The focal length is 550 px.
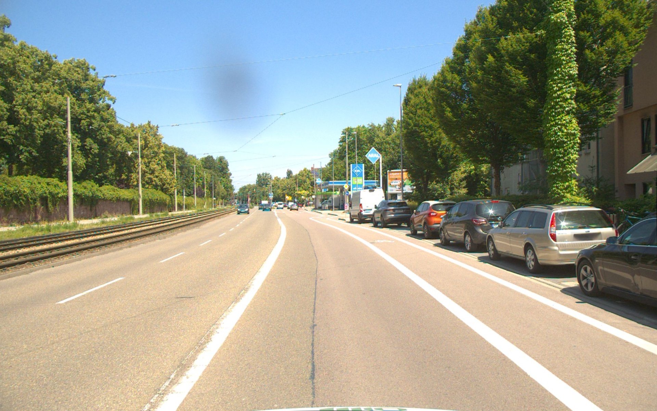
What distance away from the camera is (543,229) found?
40.6 ft

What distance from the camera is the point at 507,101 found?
70.1 ft

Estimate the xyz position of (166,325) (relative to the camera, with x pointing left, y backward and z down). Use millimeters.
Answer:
(2089, -6884, 1463)

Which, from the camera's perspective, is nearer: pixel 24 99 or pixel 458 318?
pixel 458 318

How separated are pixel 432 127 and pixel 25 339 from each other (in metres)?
32.7

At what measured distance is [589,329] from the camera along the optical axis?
7.18 meters

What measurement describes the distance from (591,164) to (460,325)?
25.2 m

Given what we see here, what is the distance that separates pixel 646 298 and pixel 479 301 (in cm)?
241

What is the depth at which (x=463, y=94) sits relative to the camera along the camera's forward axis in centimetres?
2764

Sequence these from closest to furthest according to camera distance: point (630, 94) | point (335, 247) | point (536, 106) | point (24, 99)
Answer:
point (335, 247), point (536, 106), point (630, 94), point (24, 99)

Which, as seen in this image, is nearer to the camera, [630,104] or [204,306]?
[204,306]

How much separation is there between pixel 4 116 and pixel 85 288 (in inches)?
1315

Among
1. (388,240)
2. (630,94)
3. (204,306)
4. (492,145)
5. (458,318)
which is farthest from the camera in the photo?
(492,145)

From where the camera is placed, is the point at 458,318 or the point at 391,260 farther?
the point at 391,260

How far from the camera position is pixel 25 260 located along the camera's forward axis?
15.6m

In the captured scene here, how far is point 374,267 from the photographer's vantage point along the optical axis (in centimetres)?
1333

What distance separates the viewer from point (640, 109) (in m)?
24.0

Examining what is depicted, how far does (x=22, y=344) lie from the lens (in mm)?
6050

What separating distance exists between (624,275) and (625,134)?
2012cm

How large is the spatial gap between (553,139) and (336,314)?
48.9 feet

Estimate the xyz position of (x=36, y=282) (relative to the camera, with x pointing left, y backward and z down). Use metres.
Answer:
(6.03, -11.20, 1.54)

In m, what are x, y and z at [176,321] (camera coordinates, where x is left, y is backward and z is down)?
(2.04, -7.15, 1.47)

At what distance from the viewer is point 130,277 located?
38.2 ft
